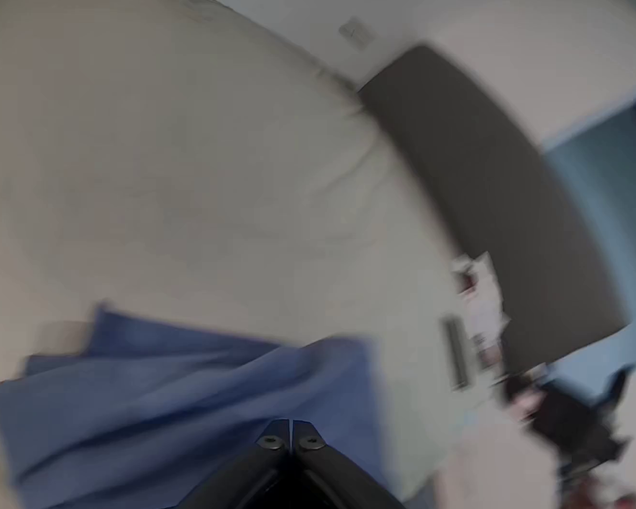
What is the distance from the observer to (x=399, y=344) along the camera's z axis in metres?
0.341

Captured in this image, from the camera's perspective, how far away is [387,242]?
18.65 inches

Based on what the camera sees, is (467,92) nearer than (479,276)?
No

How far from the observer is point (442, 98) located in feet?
3.325

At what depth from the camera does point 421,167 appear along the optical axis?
1058 mm

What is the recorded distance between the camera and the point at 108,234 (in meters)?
0.163

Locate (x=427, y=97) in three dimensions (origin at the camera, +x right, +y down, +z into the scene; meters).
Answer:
(0.496, -0.718, 1.067)

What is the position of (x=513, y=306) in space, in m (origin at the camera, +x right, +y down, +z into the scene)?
(0.636, 0.137, 0.739)

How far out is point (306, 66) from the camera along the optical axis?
914mm

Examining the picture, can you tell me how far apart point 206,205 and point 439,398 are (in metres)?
0.406

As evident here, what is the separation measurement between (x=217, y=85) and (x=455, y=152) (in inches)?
35.57

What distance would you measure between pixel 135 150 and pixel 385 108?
50.82 inches

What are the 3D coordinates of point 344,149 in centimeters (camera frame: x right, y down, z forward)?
(6.1, -23.6, 58.9)

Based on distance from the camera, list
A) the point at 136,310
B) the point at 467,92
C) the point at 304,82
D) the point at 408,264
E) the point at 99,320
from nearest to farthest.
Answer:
the point at 99,320
the point at 136,310
the point at 408,264
the point at 304,82
the point at 467,92

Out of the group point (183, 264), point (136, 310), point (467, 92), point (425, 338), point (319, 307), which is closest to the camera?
point (136, 310)

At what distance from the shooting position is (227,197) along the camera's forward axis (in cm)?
26.6

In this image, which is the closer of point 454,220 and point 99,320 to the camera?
point 99,320

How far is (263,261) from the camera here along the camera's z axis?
0.253m

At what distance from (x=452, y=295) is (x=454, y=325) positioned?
9.8 centimetres

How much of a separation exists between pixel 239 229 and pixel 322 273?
0.341 ft

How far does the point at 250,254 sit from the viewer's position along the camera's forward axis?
24.8 centimetres

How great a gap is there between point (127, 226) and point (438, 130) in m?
1.170

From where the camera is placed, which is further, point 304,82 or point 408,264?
point 304,82
